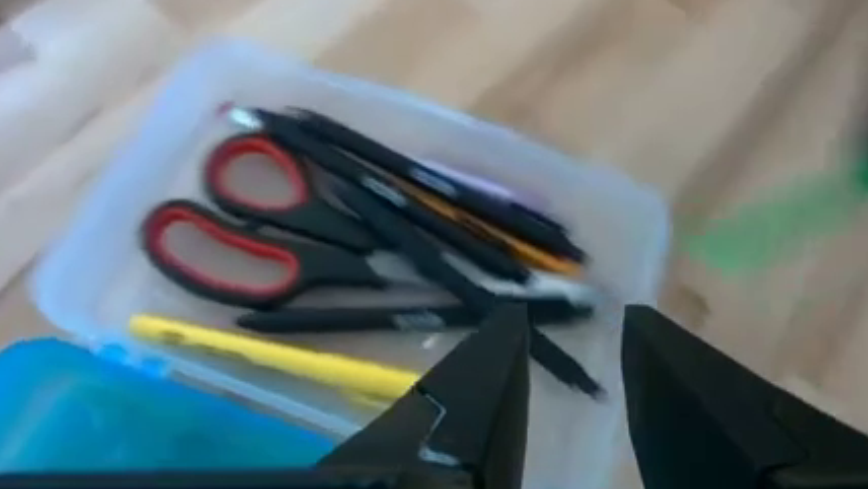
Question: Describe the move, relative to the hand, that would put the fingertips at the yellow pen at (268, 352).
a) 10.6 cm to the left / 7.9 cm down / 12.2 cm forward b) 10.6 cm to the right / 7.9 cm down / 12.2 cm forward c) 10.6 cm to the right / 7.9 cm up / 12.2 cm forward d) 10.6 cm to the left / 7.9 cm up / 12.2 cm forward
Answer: a) 10.6 cm to the left / 7.9 cm down / 12.2 cm forward

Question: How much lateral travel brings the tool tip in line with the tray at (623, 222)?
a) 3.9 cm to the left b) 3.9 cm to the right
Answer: b) 3.9 cm to the right

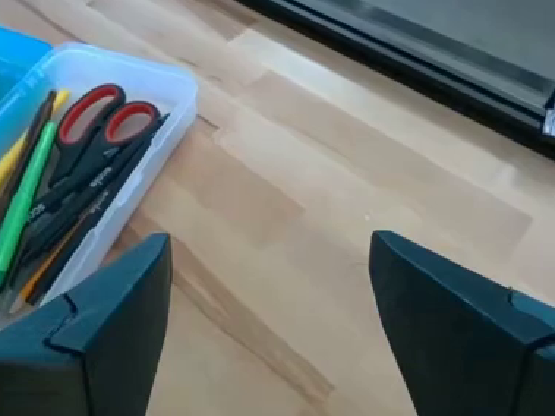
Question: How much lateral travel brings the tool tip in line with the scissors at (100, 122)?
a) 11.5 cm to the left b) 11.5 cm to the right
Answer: a) 11.5 cm to the left

